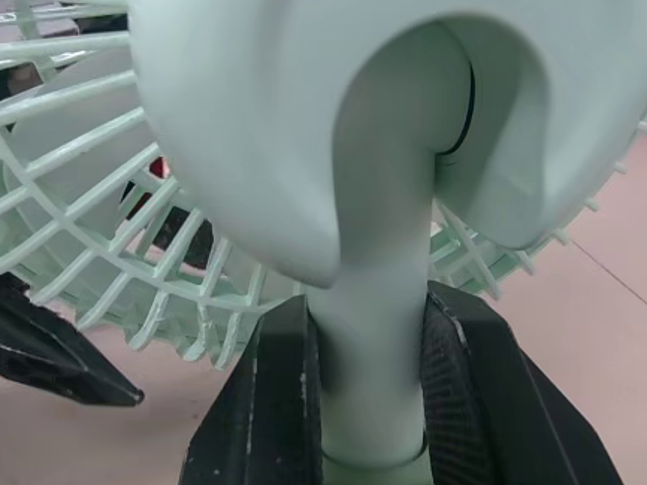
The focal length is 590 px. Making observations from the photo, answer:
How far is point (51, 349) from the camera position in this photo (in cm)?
17.6

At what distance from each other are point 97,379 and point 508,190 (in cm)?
15.0

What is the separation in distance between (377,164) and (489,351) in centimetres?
2.6

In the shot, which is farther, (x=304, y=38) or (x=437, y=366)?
(x=437, y=366)

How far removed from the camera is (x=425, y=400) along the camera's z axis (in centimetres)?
8.4

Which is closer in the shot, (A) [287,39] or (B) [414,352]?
(A) [287,39]

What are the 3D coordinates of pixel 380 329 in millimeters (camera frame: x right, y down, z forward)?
(8, 12, 83)

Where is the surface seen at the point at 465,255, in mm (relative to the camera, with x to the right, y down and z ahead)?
(26, 2, 105)

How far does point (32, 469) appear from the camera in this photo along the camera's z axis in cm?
24.2

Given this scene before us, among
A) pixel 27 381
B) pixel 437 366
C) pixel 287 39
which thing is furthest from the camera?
pixel 27 381

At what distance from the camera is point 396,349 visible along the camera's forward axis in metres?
0.085

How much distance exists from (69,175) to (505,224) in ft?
0.198

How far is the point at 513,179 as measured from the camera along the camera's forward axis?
6.2 centimetres

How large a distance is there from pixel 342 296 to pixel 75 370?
12.6 cm

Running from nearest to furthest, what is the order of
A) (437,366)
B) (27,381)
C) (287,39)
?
(287,39)
(437,366)
(27,381)

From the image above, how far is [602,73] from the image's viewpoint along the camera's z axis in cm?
5.7

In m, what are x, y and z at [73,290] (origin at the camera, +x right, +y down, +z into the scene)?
(-0.038, 0.007, 0.088)

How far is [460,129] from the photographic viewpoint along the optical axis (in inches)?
2.66

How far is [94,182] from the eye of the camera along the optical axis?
0.284ft

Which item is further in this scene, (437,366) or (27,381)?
(27,381)

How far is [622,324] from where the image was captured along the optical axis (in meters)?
0.279

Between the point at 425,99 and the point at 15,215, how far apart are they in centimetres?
6.1
